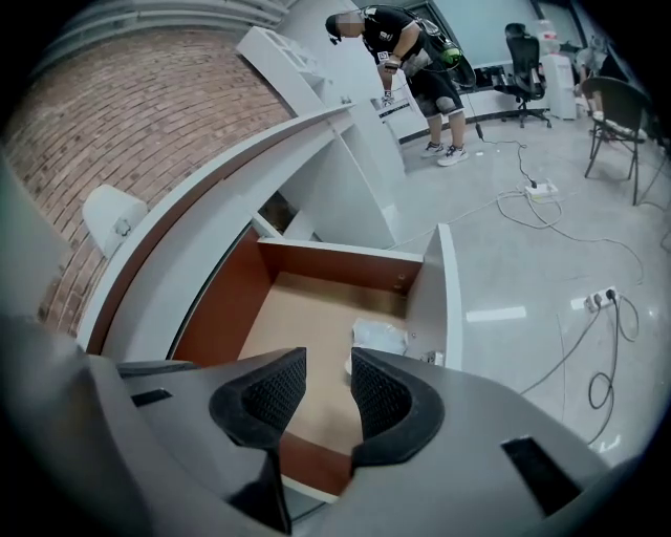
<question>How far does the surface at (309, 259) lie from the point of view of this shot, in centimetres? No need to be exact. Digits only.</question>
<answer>27</answer>
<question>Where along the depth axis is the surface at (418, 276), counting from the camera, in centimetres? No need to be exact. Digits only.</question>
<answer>21</answer>
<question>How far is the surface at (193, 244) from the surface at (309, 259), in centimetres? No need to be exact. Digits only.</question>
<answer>18</answer>
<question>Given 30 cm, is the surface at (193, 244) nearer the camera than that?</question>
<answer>yep</answer>
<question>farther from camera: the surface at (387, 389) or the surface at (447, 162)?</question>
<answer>surface at (447, 162)</answer>
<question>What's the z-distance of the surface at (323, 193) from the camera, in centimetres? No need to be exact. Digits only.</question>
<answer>72</answer>
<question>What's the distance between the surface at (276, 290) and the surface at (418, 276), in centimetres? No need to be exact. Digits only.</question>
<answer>27</answer>
